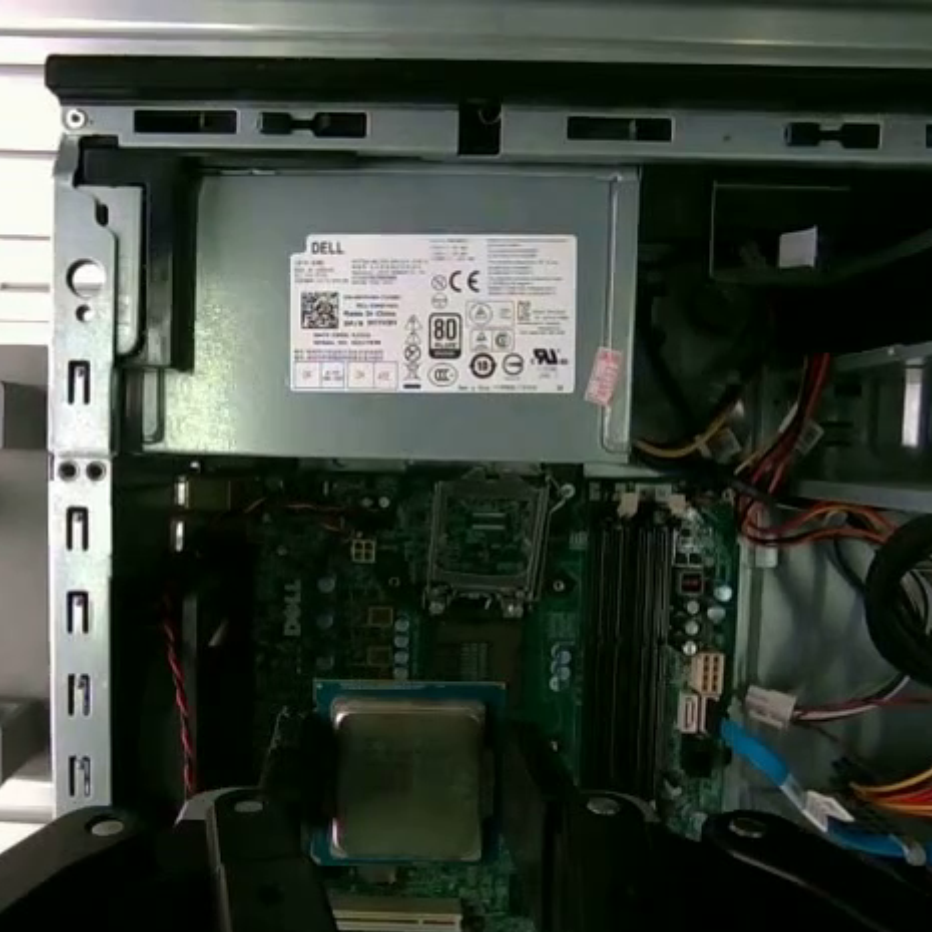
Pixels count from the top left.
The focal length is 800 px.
Question: Next: the grey power-supply box or the cpu, which is closer to the camera? Answer in a sentence.
Answer: Of the grey power-supply box and the cpu, the one in front from the camera's view is the cpu.

